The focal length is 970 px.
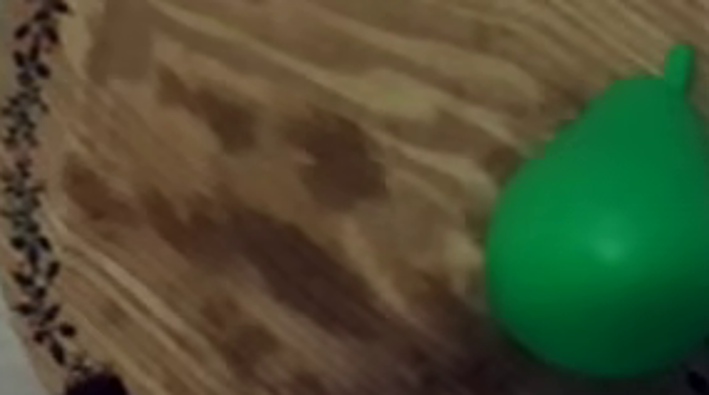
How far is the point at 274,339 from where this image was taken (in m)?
0.335

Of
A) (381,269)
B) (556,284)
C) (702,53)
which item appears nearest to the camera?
(556,284)

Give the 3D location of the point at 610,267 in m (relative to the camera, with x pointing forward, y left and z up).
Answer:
(0.228, -0.062, -0.017)

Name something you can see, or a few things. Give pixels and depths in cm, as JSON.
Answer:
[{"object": "pear", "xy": [610, 242], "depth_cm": 22.8}]

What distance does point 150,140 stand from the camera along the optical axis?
0.355m

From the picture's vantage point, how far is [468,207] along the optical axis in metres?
0.307

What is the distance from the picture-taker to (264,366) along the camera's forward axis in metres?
0.336

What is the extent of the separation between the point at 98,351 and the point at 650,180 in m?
0.222

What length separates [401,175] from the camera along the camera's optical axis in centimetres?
31.6

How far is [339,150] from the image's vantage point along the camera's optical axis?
0.324 meters

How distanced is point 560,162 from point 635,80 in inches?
1.88

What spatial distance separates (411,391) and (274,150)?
3.73 inches

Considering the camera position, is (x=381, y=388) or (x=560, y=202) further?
(x=381, y=388)

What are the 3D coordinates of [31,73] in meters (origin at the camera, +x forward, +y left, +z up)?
(0.371, 0.131, 0.049)

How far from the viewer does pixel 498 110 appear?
30.2 cm

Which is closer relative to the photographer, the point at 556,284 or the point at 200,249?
the point at 556,284

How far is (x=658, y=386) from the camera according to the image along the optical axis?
278mm

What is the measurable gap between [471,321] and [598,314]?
7.9cm
